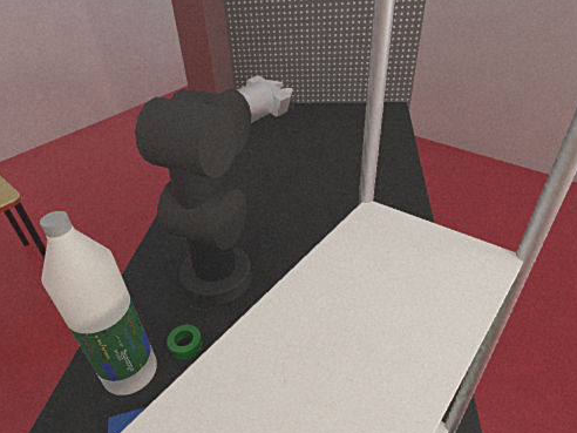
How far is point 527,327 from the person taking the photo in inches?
62.13

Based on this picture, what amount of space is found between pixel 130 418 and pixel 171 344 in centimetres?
13.5

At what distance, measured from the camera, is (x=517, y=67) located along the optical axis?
7.273ft

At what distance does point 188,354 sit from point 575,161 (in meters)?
0.572

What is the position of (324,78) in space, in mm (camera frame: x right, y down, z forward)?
(114, -454, 1400)

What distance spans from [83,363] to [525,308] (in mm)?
1592

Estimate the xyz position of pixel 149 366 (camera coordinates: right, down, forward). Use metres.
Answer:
(-0.217, 0.233, 0.629)

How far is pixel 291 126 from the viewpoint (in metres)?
1.324

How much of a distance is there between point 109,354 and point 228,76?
40.92 inches

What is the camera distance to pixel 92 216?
2237mm

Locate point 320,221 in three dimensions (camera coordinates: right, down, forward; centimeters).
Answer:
(7.0, 1.1, 94.0)

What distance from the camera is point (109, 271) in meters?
0.506

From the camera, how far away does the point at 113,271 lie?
515mm

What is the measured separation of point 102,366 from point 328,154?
2.647 feet

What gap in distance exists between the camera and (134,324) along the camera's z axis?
574mm

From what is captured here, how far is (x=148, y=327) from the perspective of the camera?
0.719 metres

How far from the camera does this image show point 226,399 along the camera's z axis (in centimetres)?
27.3

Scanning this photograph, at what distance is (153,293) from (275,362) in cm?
55.1
